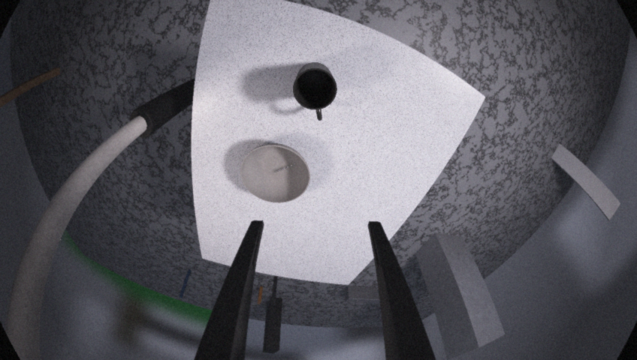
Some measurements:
[request] Forward distance along the gripper's pointing direction, fingertips to the mug? Roughly is fine. Don't use digits.
[reply] fifteen inches
[request] In this image, is the surface at (348, 145) less than 8 inches from the tips of the fingers?
[reply] no
[request] What is the fingertip distance to the surface at (324, 46)? Roughly is fine. Don't use digits.
[reply] fifteen inches
[request] How far does the arm still need to advance before the fingertips are even with the surface at (330, 128)? Roughly is fine. Don't use digits.
[reply] fifteen inches
[request] left or right for the surface at (330, 128)
[reply] right
